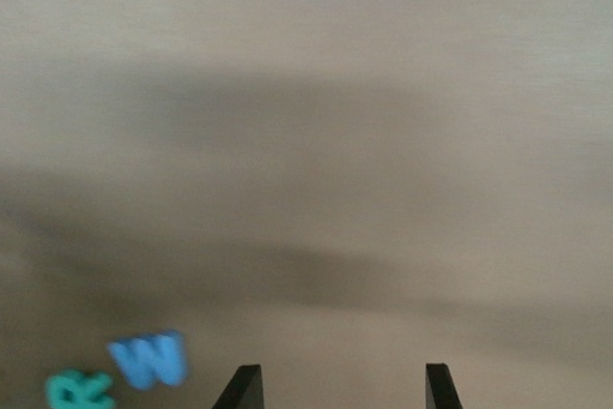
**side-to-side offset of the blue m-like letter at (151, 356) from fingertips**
The lateral move that lines the hand up with the blue m-like letter at (151, 356) is 11.4 cm to the left.

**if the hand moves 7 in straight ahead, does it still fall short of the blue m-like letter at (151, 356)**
No.

